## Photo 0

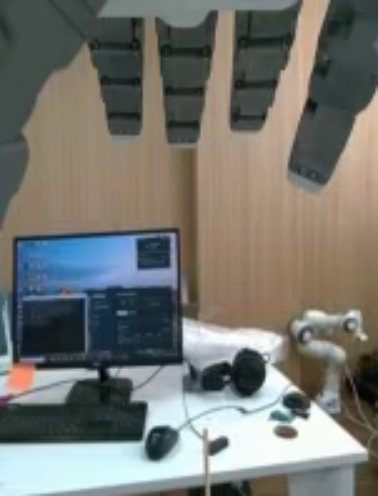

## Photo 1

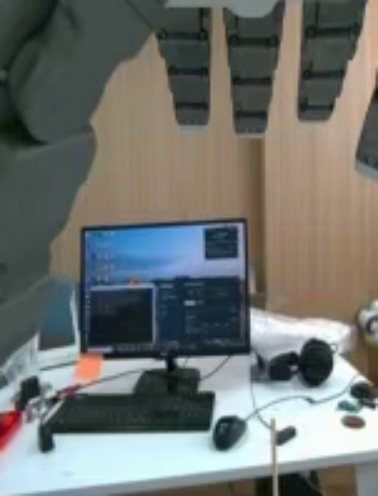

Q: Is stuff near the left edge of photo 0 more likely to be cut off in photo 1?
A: no
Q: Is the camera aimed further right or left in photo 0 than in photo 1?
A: right
